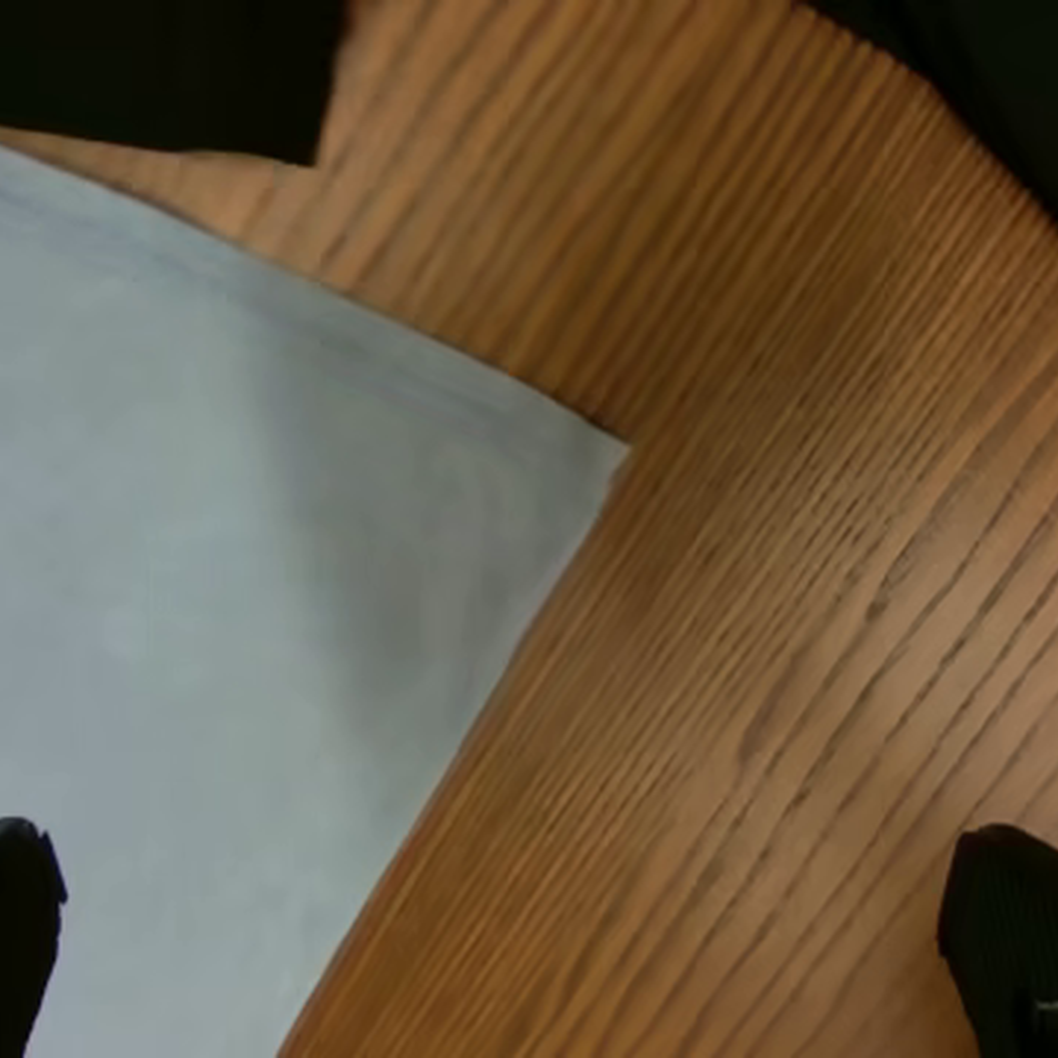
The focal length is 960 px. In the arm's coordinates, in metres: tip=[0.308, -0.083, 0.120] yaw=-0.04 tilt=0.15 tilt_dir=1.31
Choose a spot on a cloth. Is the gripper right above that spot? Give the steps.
Cloth: pixel (74, 539)
Spot straight below the gripper: (484, 526)
Error right in the picture ≈ -0.094 m
Error up in the picture ≈ -0.005 m
Picture right, in the arm's axes = (cos(yaw), sin(yaw)) = (cos(-0.04), sin(-0.04)) = (0.999, -0.040)
Picture up, in the arm's axes = (-sin(yaw), cos(yaw)) = (0.040, 0.999)
Move = error right · picture right + error up · picture up = -0.094 · (0.999, -0.040) + (-0.005) · (0.040, 0.999) = (-0.094, -0.001) m
New position = tip + move = (0.308, -0.083) + (-0.094, -0.001) = (0.214, -0.084) m
Distance to move = √((-0.094)² + (-0.001)²) = 0.094 m
Lined up (within 0.02 m)? 0.094 ≥ 0.02, so no
